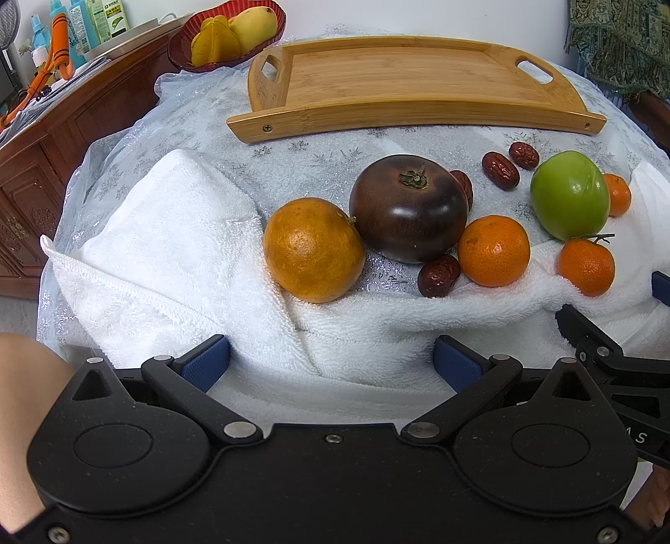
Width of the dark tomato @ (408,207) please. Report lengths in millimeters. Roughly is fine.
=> about 62 millimetres
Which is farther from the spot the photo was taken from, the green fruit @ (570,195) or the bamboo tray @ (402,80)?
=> the bamboo tray
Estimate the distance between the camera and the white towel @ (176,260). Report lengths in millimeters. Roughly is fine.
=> about 159 millimetres
